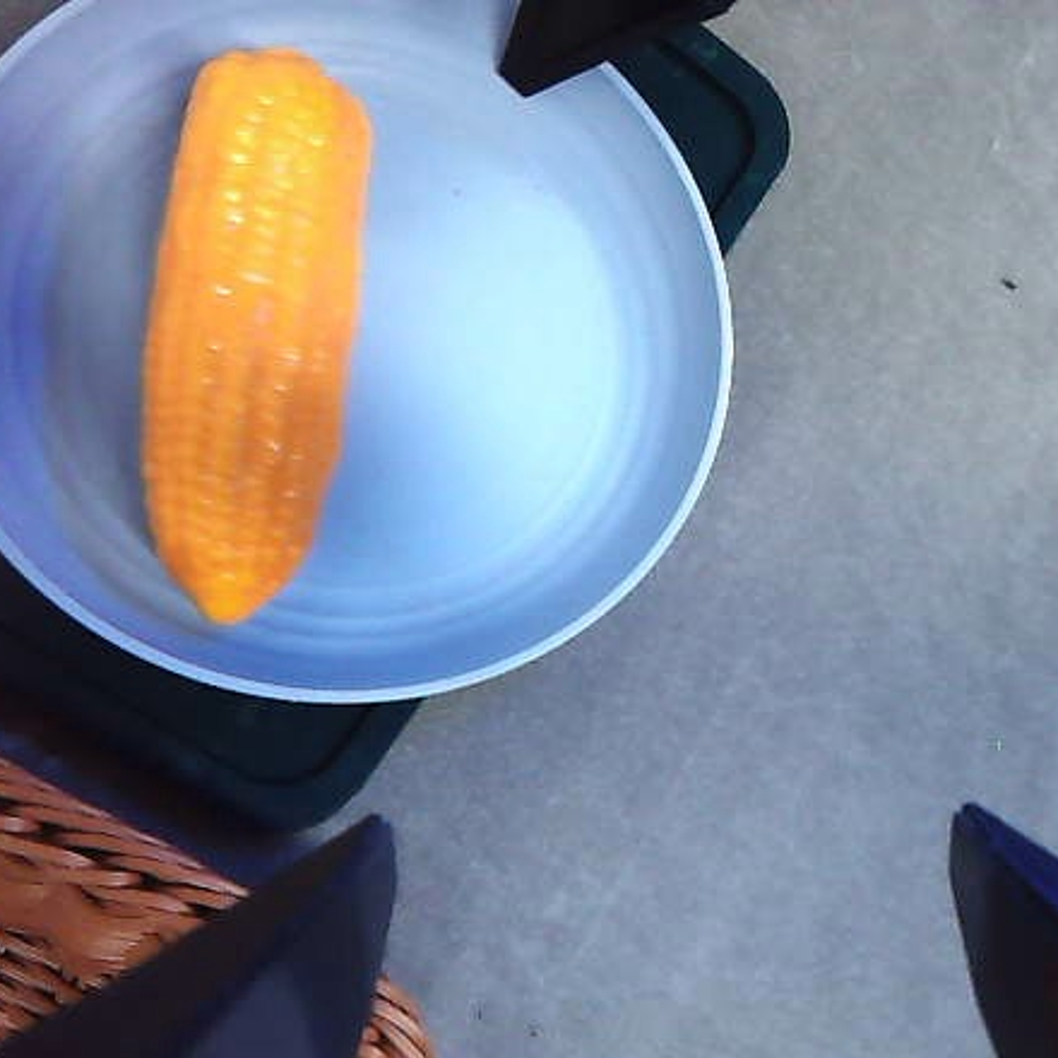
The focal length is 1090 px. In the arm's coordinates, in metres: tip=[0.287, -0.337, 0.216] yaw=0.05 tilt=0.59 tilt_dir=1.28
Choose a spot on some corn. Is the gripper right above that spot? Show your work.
Corn: pixel (256, 306)
Going straight down, the gripper lands at: (534, 814)
Error right in the image ~ -0.074 m
Error up in the image ~ 0.124 m
Image right, in the arm's axes = (cos(yaw), sin(yaw)) = (cos(0.05), sin(0.05)) = (0.999, 0.050)
Image up, in the arm's axes = (-sin(yaw), cos(yaw)) = (-0.050, 0.999)
Move = error right * image right + error up * image up = -0.074 * (0.999, 0.050) + 0.124 * (-0.050, 0.999) = (-0.080, 0.120) m
Target = tip + move = (0.287, -0.337) + (-0.080, 0.120) = (0.207, -0.217) m
Length of the move = sqrt((-0.080)**2 + 0.120**2) = 0.144 m
Lined up (within 0.02 m)? 0.144 >= 0.02, so no
